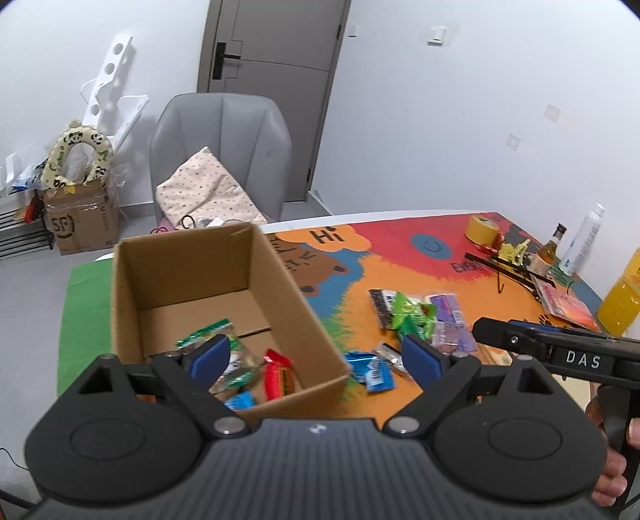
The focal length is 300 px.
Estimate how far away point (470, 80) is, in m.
0.907
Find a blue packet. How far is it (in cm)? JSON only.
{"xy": [370, 370], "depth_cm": 28.7}
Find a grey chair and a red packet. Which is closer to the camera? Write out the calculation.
Grey chair: pixel (224, 136), depth ≈ 91.3 cm
Red packet: pixel (278, 378), depth ≈ 25.4 cm
Depths: 25.4 < 91.3
Answer: red packet
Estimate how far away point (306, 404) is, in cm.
18.6
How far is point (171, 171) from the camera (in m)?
0.832
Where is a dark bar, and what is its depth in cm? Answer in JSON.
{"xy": [380, 306], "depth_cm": 37.7}
